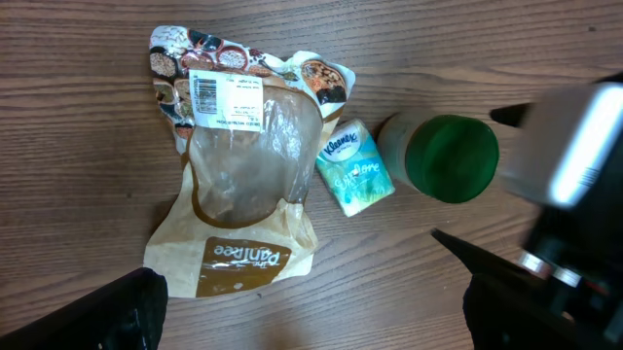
The Euclidean distance from the surface at (x=201, y=18) to the surface at (x=149, y=238) measures 19.2 cm.
By my estimate, the surface at (x=149, y=238) is 28.1 cm from the camera.
In the depth comparison of the surface at (x=447, y=85) and the surface at (x=513, y=251), the closer one is the surface at (x=447, y=85).
Of the surface at (x=201, y=18) and the surface at (x=585, y=119), the more distant from the viewpoint is the surface at (x=201, y=18).
The segment joining the surface at (x=210, y=19) and the surface at (x=585, y=119) has a length of 24.9 cm.
From the lens, the surface at (x=61, y=64) is about 23.4 cm away.
The straight-line distance between the surface at (x=513, y=251) and the surface at (x=447, y=85) is 22.7 cm.
